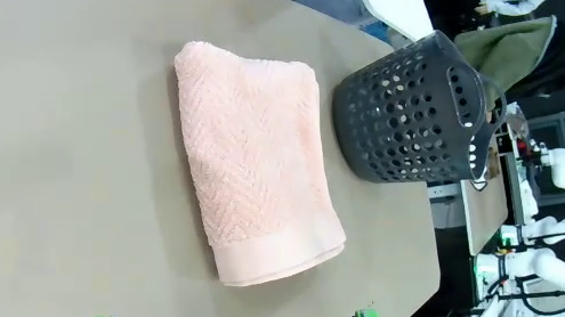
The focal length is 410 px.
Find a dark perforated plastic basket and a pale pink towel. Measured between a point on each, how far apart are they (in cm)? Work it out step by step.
Dark perforated plastic basket: pixel (410, 122), depth ≈ 54.1 cm
Pale pink towel: pixel (250, 111), depth ≈ 42.0 cm
Gap in the image plane ≈ 23.1 cm
Depth gap = 54.1 − 42.0 = 12.1 cm
Distance = √(gap in the image plane² + depth gap²) = √(23.1² + 12.1²) = 26.1 cm
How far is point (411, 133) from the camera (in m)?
0.551
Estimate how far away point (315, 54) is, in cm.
64.3
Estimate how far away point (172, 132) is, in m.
0.420
